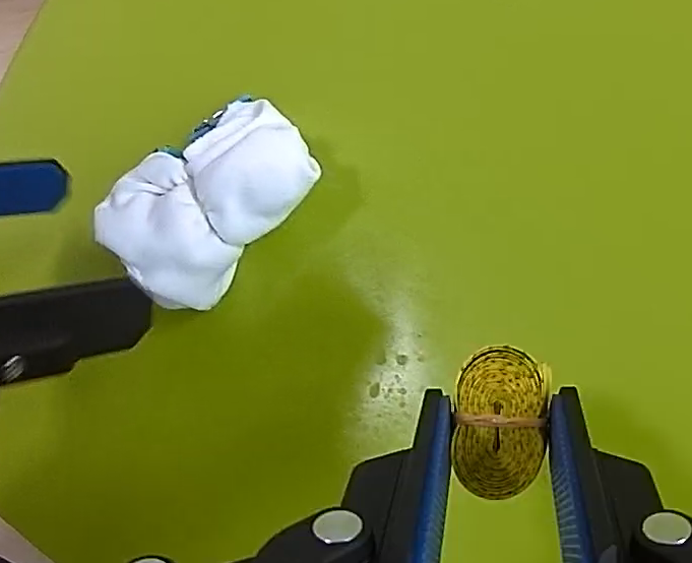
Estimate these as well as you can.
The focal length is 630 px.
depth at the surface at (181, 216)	0.18 m
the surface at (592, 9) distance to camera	0.18 m
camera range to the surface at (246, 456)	0.19 m
